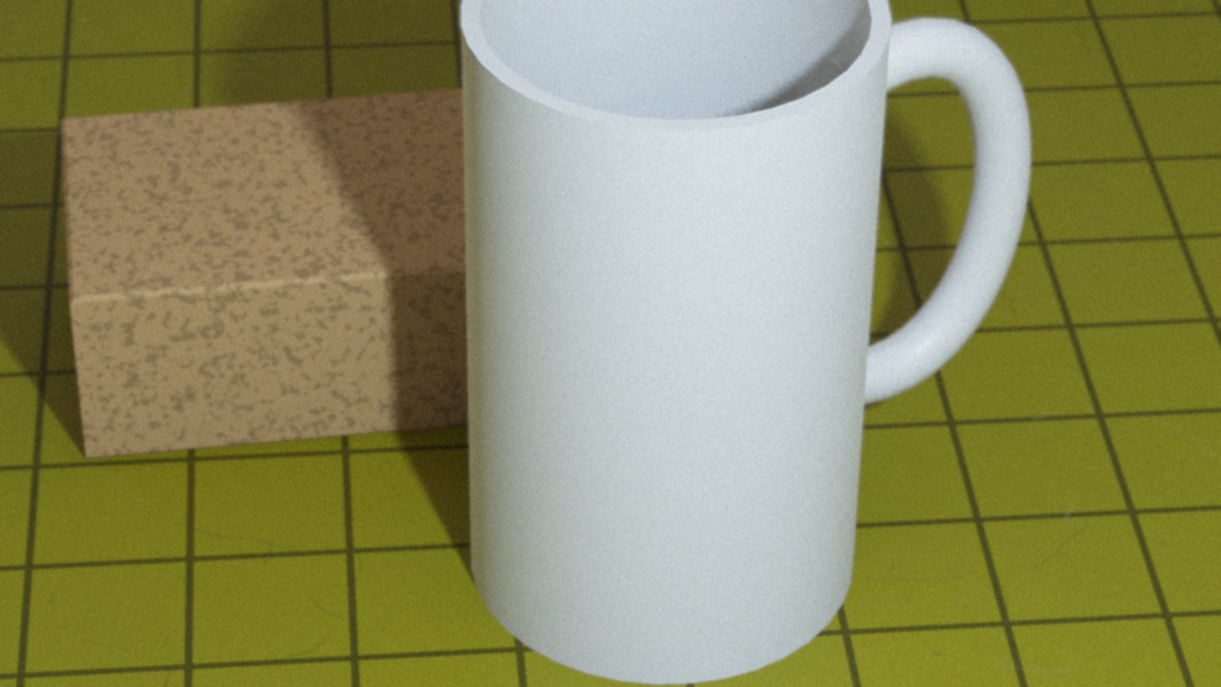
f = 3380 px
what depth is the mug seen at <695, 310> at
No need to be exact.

53 centimetres

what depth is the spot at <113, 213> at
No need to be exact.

62 centimetres

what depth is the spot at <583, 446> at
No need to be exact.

55 centimetres

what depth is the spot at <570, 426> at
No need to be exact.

54 centimetres

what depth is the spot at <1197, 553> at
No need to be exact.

60 centimetres

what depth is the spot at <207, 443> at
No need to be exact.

62 centimetres

